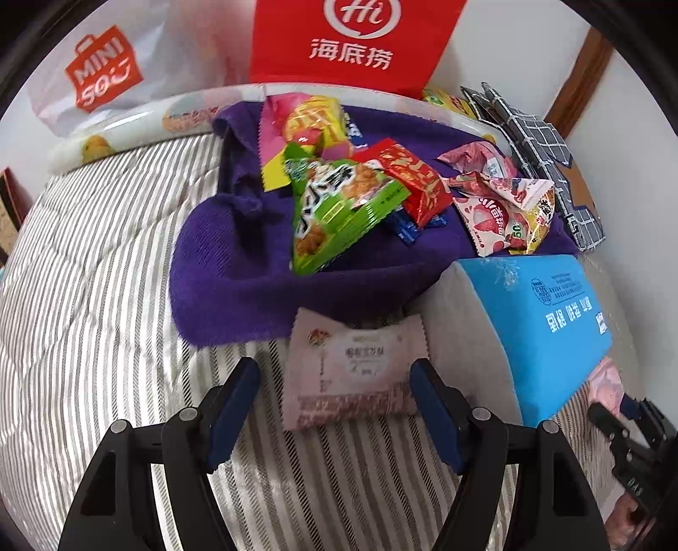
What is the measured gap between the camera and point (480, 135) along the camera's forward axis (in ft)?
0.878

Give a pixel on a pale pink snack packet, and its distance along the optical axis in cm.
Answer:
(351, 368), 11.0 cm

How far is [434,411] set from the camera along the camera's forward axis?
8.2cm

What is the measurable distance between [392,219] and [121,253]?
186 mm

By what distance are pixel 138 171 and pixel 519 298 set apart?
30.3cm

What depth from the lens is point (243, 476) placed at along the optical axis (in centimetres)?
9.3

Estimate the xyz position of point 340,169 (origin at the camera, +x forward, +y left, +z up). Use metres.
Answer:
(0.118, -0.003, 0.061)

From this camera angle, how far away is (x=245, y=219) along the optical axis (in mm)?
126

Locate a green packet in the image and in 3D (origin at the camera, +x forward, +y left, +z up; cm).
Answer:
[339,203], at (11.5, -0.2, 4.2)

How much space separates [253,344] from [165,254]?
8.6 cm

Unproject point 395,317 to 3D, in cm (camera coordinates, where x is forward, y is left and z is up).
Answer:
(14.6, -3.5, -1.3)

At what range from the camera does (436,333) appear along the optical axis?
0.412 ft

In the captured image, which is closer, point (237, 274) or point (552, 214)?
point (237, 274)

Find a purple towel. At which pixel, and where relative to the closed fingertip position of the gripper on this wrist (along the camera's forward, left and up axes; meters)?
(237, 271), offset (-0.026, 0.041, 0.044)

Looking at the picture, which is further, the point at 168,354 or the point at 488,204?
the point at 488,204

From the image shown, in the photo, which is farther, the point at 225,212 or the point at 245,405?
the point at 225,212

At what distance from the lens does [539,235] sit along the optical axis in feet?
0.597

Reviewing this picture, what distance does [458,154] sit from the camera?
0.232m

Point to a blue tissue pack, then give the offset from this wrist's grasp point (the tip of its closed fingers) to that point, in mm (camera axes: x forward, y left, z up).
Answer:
[551,313], offset (-34, -108, 25)

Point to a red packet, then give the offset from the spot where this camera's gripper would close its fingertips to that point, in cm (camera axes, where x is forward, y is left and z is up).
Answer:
(415, 178), offset (1.5, -5.1, 10.6)

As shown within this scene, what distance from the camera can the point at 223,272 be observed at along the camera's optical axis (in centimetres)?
10.0

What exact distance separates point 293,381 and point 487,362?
0.272ft

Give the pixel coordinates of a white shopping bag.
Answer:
[101, 68]
